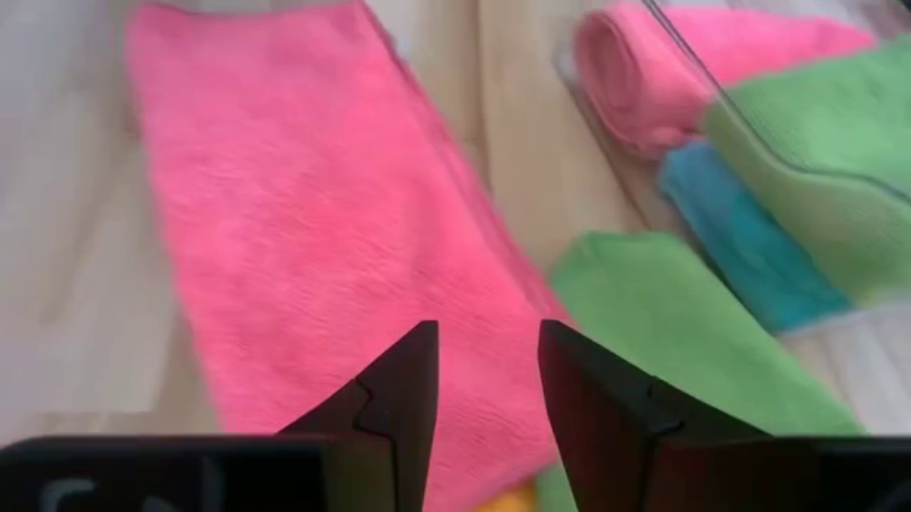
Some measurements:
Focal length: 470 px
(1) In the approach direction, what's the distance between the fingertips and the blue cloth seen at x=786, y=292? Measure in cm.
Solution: 8.8 cm
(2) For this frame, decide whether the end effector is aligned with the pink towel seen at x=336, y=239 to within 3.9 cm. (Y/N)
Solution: N
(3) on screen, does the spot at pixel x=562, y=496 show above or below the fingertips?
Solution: Below
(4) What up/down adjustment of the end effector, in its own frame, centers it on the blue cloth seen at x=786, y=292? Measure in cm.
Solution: Down by 2.9 cm
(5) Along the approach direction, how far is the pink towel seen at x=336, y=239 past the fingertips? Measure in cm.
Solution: 11.5 cm
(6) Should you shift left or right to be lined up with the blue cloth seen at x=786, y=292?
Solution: Right
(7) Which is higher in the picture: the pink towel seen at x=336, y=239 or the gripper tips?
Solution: The pink towel seen at x=336, y=239
